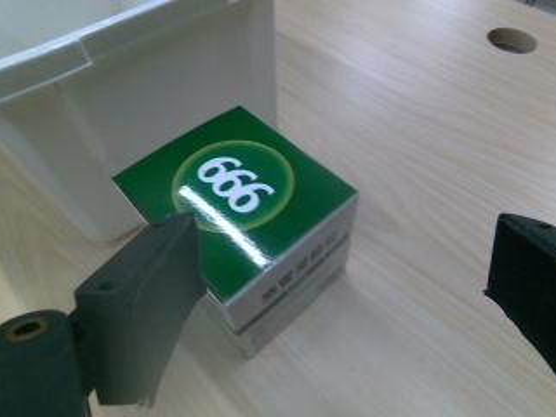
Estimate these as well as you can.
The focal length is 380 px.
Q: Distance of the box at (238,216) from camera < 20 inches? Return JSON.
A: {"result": true}
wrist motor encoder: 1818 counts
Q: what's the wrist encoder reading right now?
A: The wrist motor encoder reads 1818 counts.
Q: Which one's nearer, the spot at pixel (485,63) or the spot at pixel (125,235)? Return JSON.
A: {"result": "spot at pixel (125,235)"}
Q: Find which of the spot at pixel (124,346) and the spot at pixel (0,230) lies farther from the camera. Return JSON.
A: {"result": "spot at pixel (0,230)"}
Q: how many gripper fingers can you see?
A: Two gripper fingers are visible.
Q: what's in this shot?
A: A small green-topped carton with white digits on its lid sits on a light wood-look surface beside a pale plastic bin.
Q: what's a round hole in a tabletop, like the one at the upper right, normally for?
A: It's normally for passing cables through the desk.
